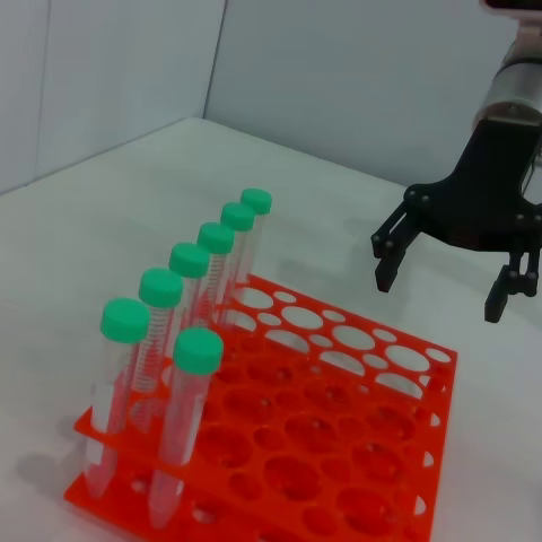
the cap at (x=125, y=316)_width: 2 cm.
